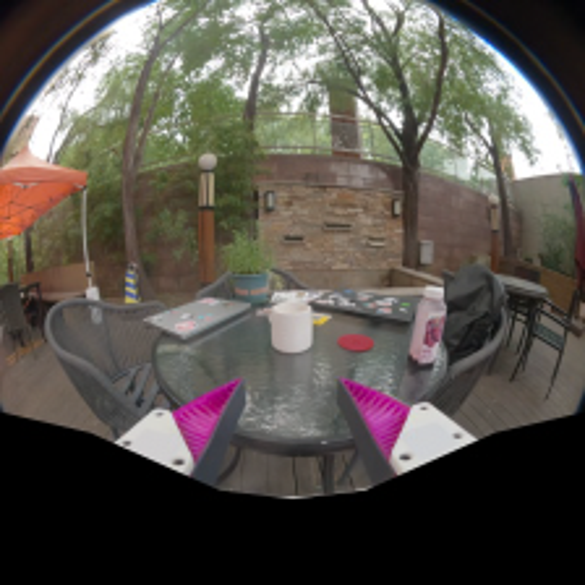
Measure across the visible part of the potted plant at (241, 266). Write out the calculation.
Real size ≈ 16.8 cm
Opposite edges: (225, 266), (270, 266)
Size in pixels = 270 - 225 = 45 px
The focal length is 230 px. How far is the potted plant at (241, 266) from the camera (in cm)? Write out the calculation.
Distance = focal length * real size / size in pixels = 230 * 16.8 / 45 = 85.9 cm
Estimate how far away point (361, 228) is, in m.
3.463
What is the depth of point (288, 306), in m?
0.551
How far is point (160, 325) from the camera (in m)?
0.560
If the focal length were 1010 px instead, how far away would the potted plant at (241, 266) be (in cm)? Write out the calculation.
Distance = focal length * real size / size in pixels = 1010 * 16.8 / 45 = 377.1 cm
